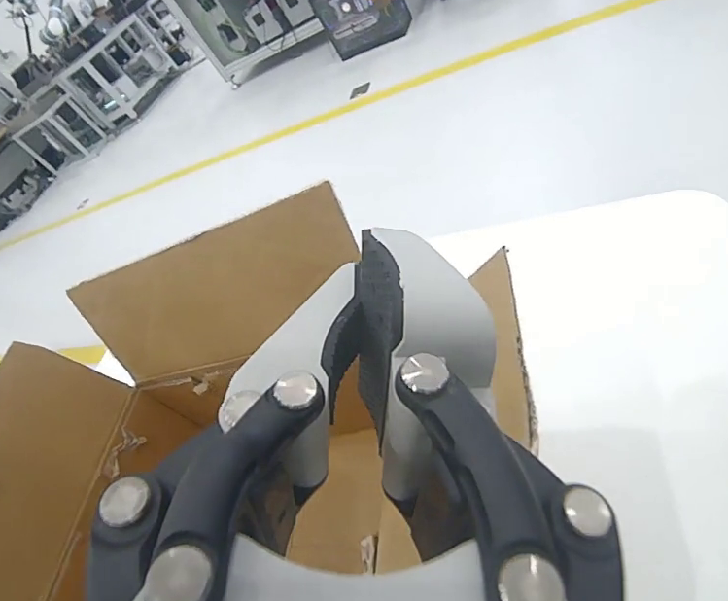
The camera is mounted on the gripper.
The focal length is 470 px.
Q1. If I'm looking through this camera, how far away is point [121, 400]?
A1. Approx. 0.47 meters

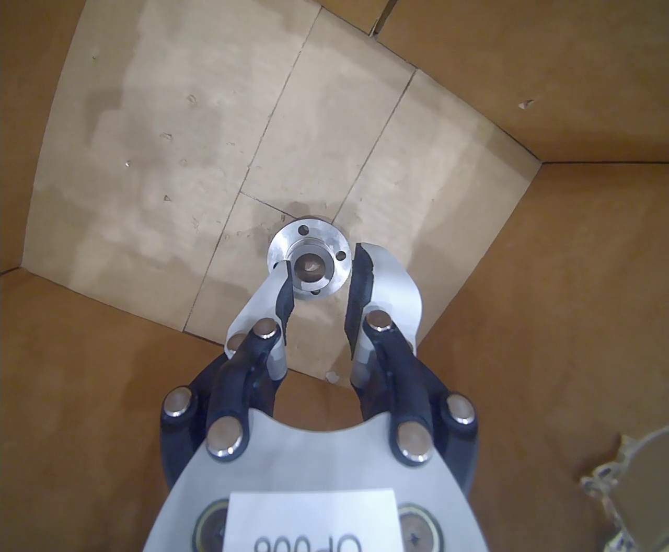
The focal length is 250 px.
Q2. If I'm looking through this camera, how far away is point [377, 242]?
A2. Approx. 0.17 meters

